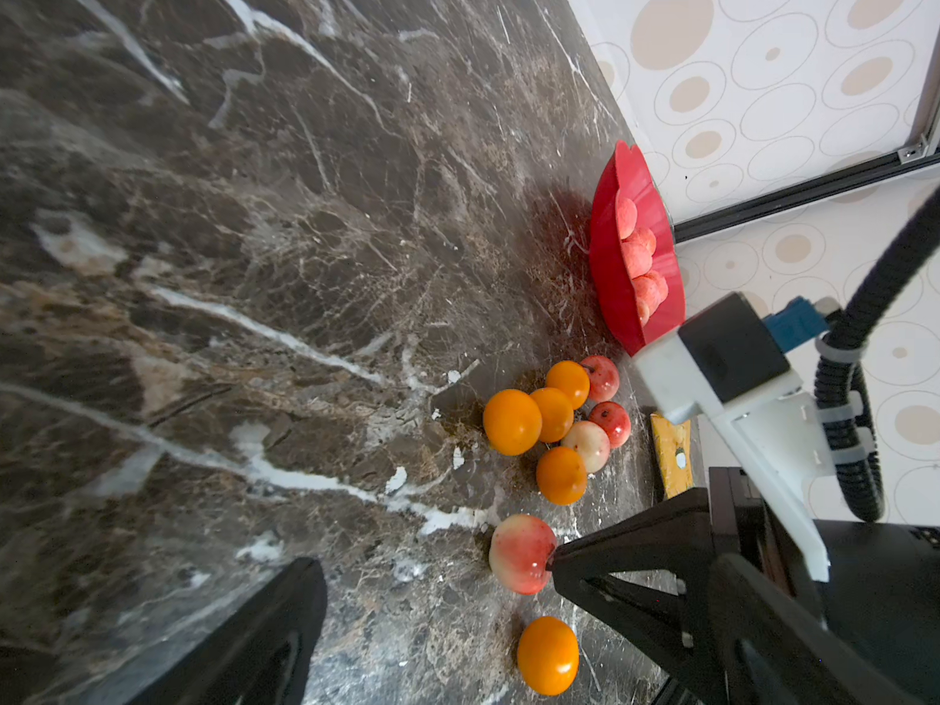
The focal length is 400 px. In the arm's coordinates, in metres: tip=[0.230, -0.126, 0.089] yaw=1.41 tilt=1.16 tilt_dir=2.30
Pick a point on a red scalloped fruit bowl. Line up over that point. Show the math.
Red scalloped fruit bowl: at (619, 295)
Going straight down, the gripper lands at: (322, 550)
Gap right in the image ≈ 0.228 m
Gap up in the image ≈ 0.173 m
Image right, in the arm's axes = (cos(yaw), sin(yaw)) = (cos(1.41), sin(1.41)) = (0.160, 0.987)
Image up, in the arm's axes = (-sin(yaw), cos(yaw)) = (-0.987, 0.160)
Move = gap right * image right + gap up * image up = 0.228 * (0.160, 0.987) + 0.173 * (-0.987, 0.160) = (-0.134, 0.253) m
Target = tip + move = (0.230, -0.126) + (-0.134, 0.253) = (0.096, 0.127) m
Distance to move = sqrt((-0.134)^2 + 0.253^2) = 0.286 m
Lined up to begin with (within 0.02 m)? 0.286 >= 0.02, so no
